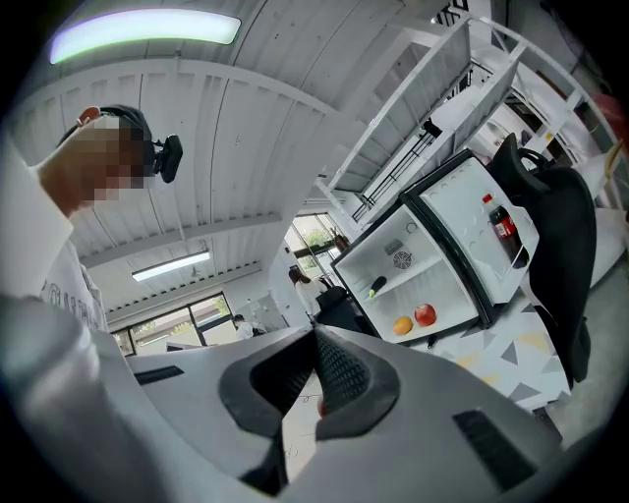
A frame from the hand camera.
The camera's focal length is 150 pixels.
> Which is closer to the camera if you compare the surface at column 336, row 123 and the surface at column 285, row 231?
the surface at column 336, row 123
> Which is closer to the camera if you compare the surface at column 188, row 297 and the surface at column 391, row 262?
the surface at column 391, row 262
> Which is closer to the camera if you compare the surface at column 273, row 341 and the surface at column 368, row 362?
the surface at column 368, row 362
> What distance separates the surface at column 337, row 385 from the camera? Report lengths in mm. Roughly is fine.
approx. 74mm
> Now find how far the surface at column 273, row 341 is from the surface at column 188, row 297. Report lengths in mm. Roughly is fine.
approx. 3895mm
